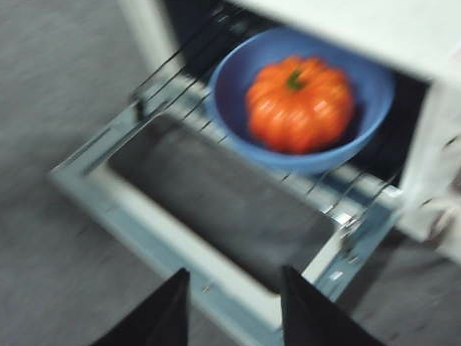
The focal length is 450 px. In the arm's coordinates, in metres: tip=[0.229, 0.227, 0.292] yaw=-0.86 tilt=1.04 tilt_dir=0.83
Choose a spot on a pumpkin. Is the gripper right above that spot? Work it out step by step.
Pumpkin: pixel (297, 102)
Going straight down, the gripper lands: below the picture
Gap right in the picture ≈ 0.024 m
Gap up in the picture ≈ 0.190 m
Picture right, in the arm's axes = (cos(yaw), sin(yaw)) = (cos(-0.86), sin(-0.86)) = (0.652, -0.758)
Picture up, in the arm's axes = (-sin(yaw), cos(yaw)) = (0.758, 0.652)
Move = gap right × picture right + gap up × picture up = 0.024 × (0.652, -0.758) + 0.190 × (0.758, 0.652) = (0.160, 0.106) m
Goal = tip + move = (0.229, 0.227) + (0.160, 0.106) = (0.389, 0.333) m
Length of the move = √(0.160² + 0.106²) = 0.192 m
Lined up (within 0.02 m)? 0.192 ≥ 0.02, so no
